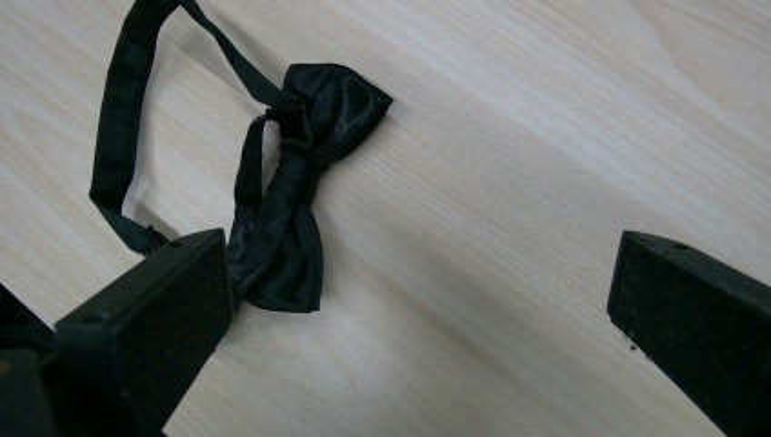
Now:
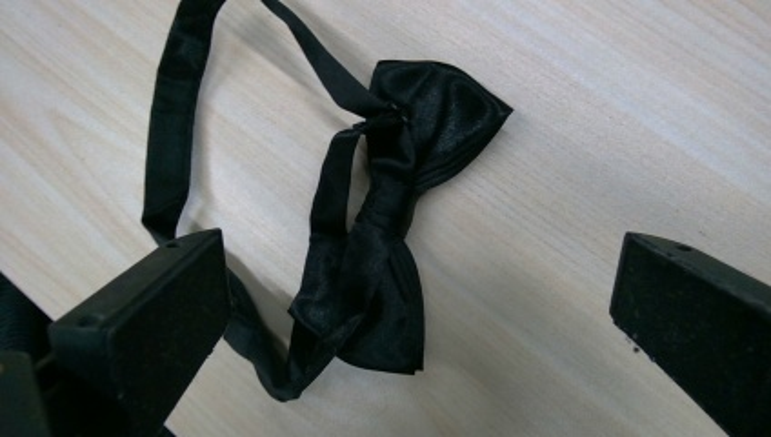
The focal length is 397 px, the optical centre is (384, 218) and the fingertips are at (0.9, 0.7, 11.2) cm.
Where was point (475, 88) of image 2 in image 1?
[361, 82]
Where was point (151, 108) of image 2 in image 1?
[102, 104]
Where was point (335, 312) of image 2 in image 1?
[248, 265]
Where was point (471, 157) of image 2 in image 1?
[362, 138]
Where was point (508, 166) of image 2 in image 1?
[396, 147]
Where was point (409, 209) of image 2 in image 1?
[312, 181]
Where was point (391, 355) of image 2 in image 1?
[293, 299]
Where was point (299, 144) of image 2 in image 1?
[228, 134]
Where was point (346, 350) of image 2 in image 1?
[257, 297]
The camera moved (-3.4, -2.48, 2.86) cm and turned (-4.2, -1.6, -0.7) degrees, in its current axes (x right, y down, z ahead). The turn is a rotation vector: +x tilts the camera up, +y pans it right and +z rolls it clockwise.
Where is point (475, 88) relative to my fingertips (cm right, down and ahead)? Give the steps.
Same point in image 1: (361, 82)
Lens distortion: small
With the camera's turn undone = (361, 82) rotated by (4.2, 1.6, 0.7) degrees = (374, 49)
Shift in x = 374 - 475 = -101 px
Pixels from centre = 374 - 384 = -10 px
Depth = (focal length × move right - pixels from centre × move ahead) / shift = (397 × (-3.4) - (-10) × 2.86) / (-101) = (-1349.8 - (-28.6)) / (-101) = -1321.2 / (-101) = 13.1 cm
Right of the camera = (x - centre x) × depth / focal length = (475 - 384) × 13.1 / 397 = 3.0 cm
Down from the camera = (y - centre y) × depth / focal length = (88 - 218) × 13.1 / 397 = -4.3 cm
From the fingertips = (right, down, depth) - fingertips = (3.0, -4.3, 13.1) - (0.9, 0.7, 11.2) = (2.1, -5.0, 1.9) cm
Between the fingers? no
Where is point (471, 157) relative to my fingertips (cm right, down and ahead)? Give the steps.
Same point in image 1: (362, 138)
Lens distortion: small
With the camera's turn undone = (362, 138) rotated by (4.2, 1.6, 0.7) degrees = (374, 107)
Shift in x = 374 - 471 = -97 px
Pixels from centre = 374 - 384 = -10 px
Depth = (focal length × move right - pixels from centre × move ahead) / shift = (397 × (-3.4) - (-10) × 2.86) / (-97) = (-1349.8 - (-28.6)) / (-97) = -1321.2 / (-97) = 13.6 cm
Right of the camera = (x - centre x) × depth / focal length = (471 - 384) × 13.6 / 397 = 3.0 cm
Down from the camera = (y - centre y) × depth / focal length = (157 - 218) × 13.6 / 397 = -2.1 cm
From the fingertips = (right, down, depth) - fingertips = (3.0, -2.1, 13.6) - (0.9, 0.7, 11.2) = (2.1, -2.8, 2.4) cm
Between the fingers? no
